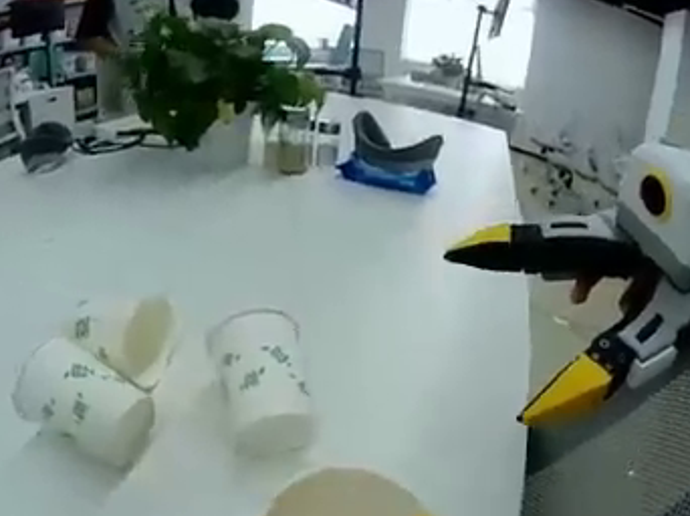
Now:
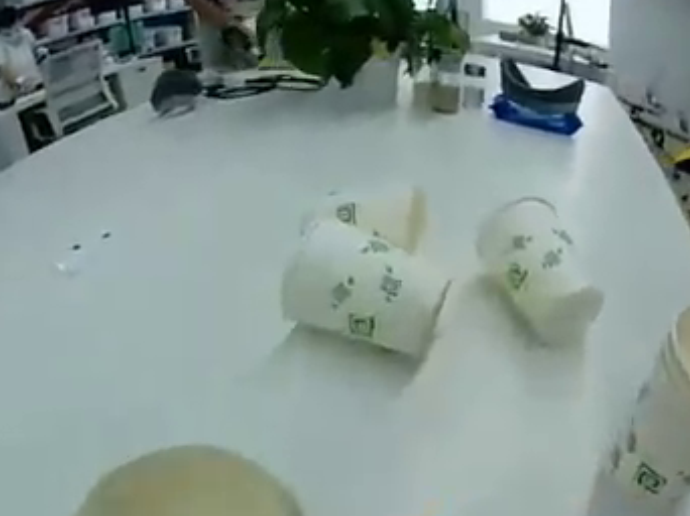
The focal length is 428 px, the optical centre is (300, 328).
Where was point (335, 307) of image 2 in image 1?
[47, 422]
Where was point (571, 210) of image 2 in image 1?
[381, 289]
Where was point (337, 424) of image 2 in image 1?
out of view
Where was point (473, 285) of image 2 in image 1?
[210, 388]
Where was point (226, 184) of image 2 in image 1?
[45, 264]
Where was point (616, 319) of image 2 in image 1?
[364, 423]
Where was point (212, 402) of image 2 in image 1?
out of view
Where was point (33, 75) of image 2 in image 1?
out of view
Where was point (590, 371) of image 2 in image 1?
hidden
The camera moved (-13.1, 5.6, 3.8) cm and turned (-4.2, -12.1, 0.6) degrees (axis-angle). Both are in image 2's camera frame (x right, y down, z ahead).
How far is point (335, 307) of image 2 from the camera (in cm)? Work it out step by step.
Same point in image 1: (47, 422)
Lens distortion: too large to triangulate
Depth ≈ 23.7 cm
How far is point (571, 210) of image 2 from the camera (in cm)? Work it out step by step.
Same point in image 1: (381, 289)
Lens distortion: too large to triangulate
Depth ≈ 39.5 cm
